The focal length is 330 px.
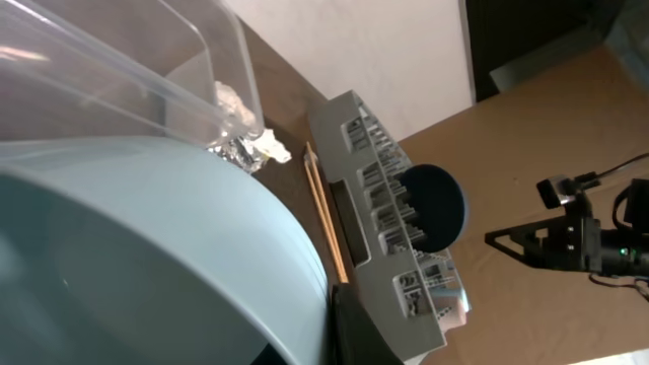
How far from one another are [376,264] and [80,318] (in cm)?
43.6

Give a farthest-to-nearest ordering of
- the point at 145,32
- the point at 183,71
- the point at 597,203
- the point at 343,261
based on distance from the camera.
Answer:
the point at 597,203, the point at 343,261, the point at 183,71, the point at 145,32

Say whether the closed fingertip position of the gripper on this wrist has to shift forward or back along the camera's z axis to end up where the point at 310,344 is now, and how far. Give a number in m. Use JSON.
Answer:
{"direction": "back", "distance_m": 0.031}

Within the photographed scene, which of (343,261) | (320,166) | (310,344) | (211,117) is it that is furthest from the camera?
(320,166)

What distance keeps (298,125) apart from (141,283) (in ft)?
1.582

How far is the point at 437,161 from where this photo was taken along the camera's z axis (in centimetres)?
116.9

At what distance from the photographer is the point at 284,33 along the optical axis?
1.995ft

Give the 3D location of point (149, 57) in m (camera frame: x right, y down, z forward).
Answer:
(-0.151, -0.107, 0.278)

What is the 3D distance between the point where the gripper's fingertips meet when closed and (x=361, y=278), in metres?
0.444

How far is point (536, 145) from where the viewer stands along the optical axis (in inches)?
40.80

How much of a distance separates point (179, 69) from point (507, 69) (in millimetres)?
1034

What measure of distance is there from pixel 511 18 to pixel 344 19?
46.4 centimetres

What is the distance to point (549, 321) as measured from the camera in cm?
94.1

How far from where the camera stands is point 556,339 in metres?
0.926

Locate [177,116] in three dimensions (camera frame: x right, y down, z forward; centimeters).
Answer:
(-8.2, -3.7, 18.1)

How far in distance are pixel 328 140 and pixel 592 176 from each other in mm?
402

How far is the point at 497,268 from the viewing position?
1.025m

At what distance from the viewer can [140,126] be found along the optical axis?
0.600 feet

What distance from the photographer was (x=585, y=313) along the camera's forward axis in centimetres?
90.5

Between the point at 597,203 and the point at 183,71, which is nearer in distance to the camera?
the point at 183,71

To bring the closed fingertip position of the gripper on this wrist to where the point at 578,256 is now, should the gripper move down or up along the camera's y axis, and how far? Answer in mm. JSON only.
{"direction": "down", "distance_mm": 50}

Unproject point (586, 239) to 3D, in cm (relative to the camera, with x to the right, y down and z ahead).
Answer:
(30.0, 6.6, 37.7)

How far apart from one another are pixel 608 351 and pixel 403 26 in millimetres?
997

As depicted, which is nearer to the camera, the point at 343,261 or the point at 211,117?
the point at 211,117

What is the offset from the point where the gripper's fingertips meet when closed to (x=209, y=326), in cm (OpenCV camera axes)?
(-4.5, 2.2, 3.1)

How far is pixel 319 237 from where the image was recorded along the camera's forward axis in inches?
18.40

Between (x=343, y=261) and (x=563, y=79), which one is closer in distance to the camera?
(x=343, y=261)
